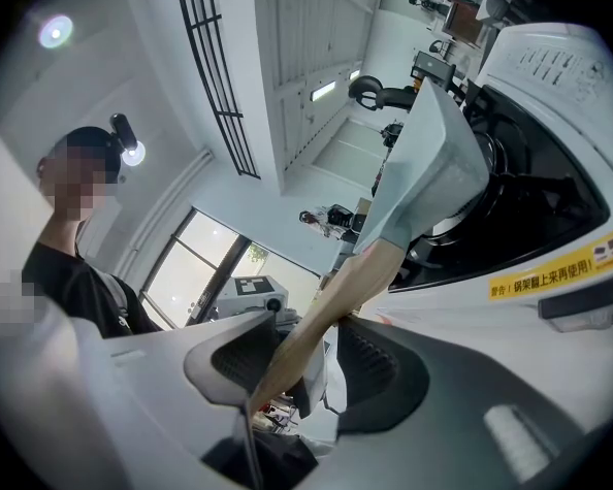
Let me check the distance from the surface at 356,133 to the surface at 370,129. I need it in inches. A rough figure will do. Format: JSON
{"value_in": 26}
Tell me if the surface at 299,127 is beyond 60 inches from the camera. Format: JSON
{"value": true}
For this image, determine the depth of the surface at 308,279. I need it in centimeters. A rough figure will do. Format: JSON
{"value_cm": 300}
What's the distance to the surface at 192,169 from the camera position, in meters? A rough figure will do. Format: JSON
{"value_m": 3.03}
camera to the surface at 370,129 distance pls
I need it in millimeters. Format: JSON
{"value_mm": 4189}
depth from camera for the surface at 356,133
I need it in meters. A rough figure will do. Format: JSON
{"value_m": 4.11}
